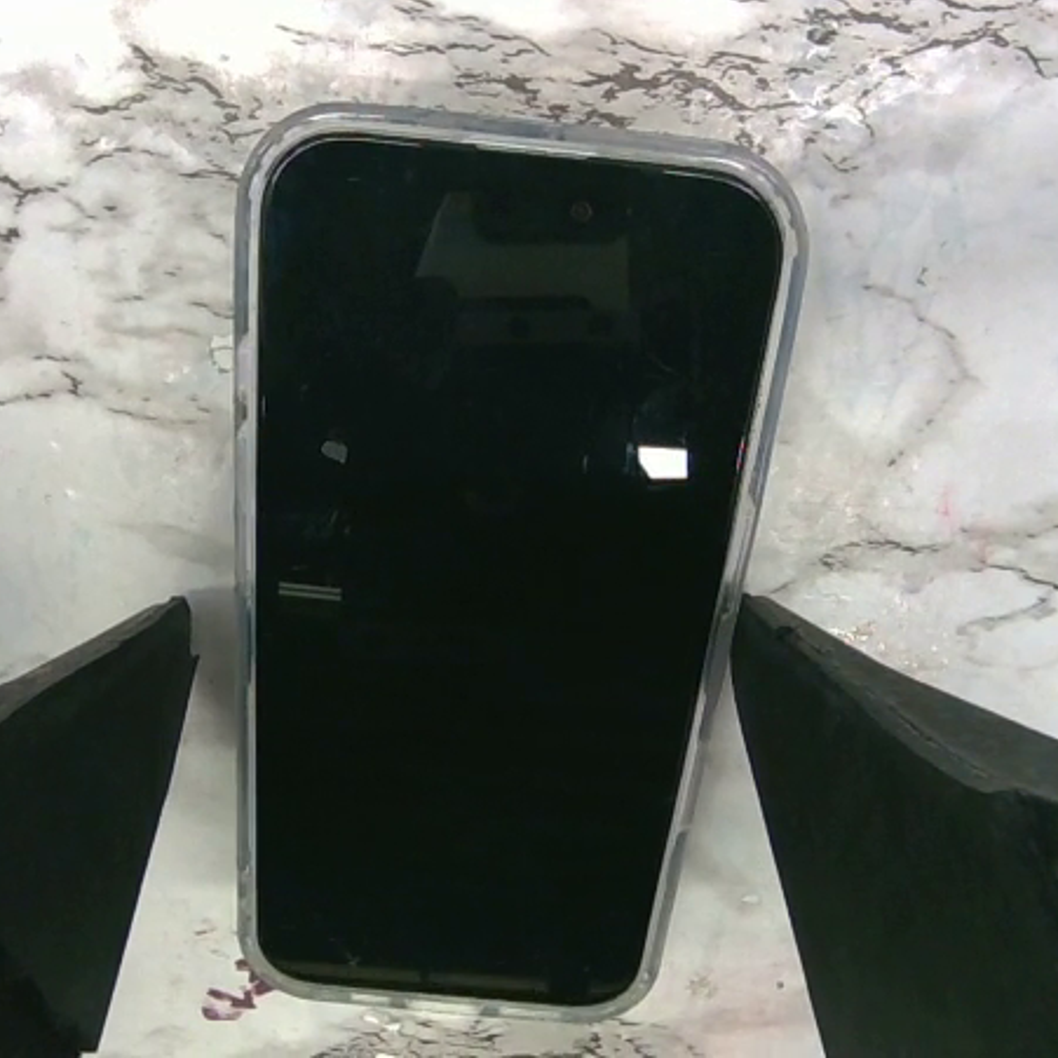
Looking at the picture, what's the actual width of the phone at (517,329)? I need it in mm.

77 mm

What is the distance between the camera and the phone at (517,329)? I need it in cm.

12.8 cm

